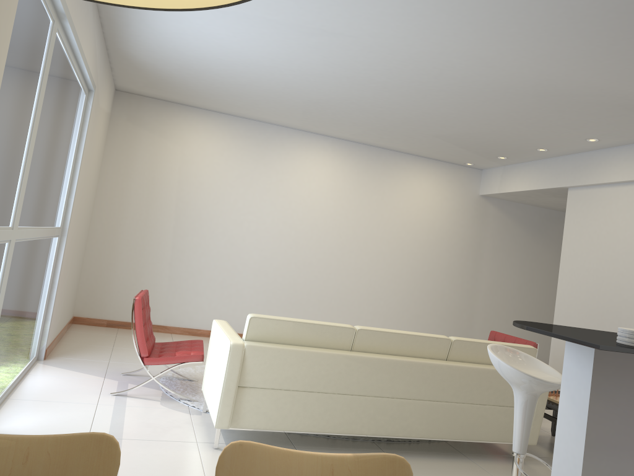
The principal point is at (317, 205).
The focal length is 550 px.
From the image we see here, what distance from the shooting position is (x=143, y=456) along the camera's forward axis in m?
3.39

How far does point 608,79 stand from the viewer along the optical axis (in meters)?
4.58

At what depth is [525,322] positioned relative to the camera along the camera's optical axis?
274 cm

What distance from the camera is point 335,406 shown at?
3.86m

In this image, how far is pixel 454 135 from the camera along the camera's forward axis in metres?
7.21

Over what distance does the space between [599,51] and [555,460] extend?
2.92 meters

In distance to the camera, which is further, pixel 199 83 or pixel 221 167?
pixel 221 167

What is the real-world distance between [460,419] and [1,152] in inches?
141

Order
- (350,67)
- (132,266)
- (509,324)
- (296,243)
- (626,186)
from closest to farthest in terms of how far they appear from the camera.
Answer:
(350,67)
(626,186)
(132,266)
(296,243)
(509,324)

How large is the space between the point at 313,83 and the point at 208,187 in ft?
8.74

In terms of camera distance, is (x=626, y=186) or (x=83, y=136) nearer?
(x=83, y=136)

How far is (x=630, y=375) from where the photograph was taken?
2.70 m

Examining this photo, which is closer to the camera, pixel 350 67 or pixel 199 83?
pixel 350 67

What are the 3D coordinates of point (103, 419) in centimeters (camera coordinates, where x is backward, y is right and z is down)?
(-392, -153, 153)

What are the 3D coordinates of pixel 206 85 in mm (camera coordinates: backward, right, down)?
(-6643, -1339, -1450)

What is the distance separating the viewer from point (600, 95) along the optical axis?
16.3ft

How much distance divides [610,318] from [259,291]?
14.9 feet

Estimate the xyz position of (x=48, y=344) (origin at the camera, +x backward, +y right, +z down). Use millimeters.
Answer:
(-5385, -2637, 1361)

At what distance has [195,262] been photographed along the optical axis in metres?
7.74

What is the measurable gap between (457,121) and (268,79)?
231 cm

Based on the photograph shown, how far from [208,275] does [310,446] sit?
4.13 meters

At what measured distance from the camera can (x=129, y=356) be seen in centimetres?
590

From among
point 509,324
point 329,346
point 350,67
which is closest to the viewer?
point 329,346
